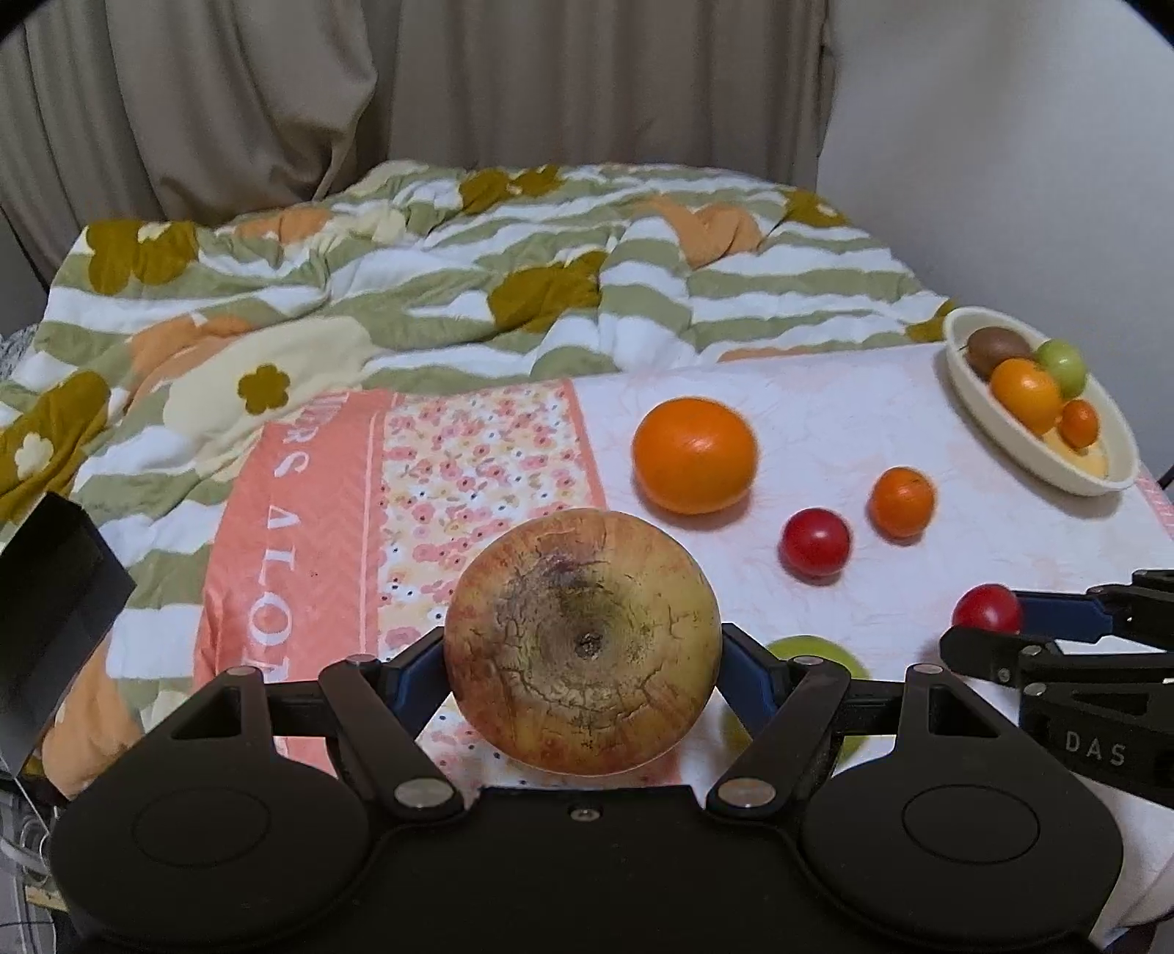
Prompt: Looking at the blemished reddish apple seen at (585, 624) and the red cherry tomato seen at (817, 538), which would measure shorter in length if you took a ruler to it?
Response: The red cherry tomato.

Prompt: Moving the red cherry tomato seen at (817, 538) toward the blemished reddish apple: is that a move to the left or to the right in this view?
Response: Left.

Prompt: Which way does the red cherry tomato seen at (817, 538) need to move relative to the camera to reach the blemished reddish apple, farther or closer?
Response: Closer.

